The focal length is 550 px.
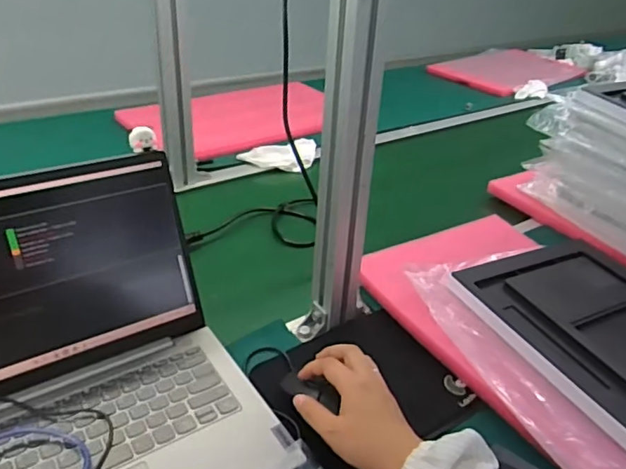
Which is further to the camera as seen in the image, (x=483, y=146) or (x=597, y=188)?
(x=483, y=146)

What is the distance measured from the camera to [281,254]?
85.3 centimetres

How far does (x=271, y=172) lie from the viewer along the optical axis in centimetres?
106.2

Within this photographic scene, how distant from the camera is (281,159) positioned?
3.565ft

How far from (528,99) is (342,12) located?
3.681 ft

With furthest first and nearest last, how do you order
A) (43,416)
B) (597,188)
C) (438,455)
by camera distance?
(597,188) → (43,416) → (438,455)

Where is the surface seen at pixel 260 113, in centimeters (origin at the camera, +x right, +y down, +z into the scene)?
(-12.6, -29.3, 134.2)

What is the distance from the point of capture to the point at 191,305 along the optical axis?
2.126 feet

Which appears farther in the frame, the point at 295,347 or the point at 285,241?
the point at 285,241

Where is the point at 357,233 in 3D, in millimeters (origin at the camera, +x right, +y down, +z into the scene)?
(50, -1, 613)

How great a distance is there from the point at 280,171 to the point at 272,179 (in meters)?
0.035

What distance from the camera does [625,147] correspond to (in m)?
0.771

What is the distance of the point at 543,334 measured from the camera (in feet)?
2.028

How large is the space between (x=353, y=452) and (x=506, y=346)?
231 mm

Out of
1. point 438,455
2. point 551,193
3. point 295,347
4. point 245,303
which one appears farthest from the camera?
point 551,193

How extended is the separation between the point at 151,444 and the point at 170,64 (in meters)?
0.597

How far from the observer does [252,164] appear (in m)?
1.081

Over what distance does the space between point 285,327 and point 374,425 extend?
8.36 inches

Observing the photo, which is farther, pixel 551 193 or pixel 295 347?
pixel 551 193

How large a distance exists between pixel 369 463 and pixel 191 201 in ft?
1.983

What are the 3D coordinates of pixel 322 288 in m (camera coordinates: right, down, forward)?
(0.012, 0.063, 0.653)

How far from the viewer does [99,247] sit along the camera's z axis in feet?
1.940

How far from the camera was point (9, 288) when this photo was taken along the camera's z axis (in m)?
0.553
